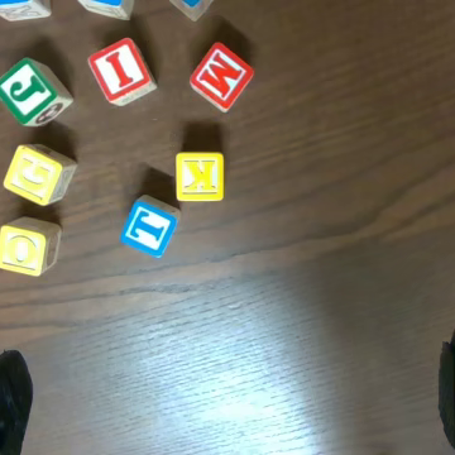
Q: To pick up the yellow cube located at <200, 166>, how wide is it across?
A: 3.0 centimetres
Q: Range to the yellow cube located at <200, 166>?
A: 26.2 centimetres
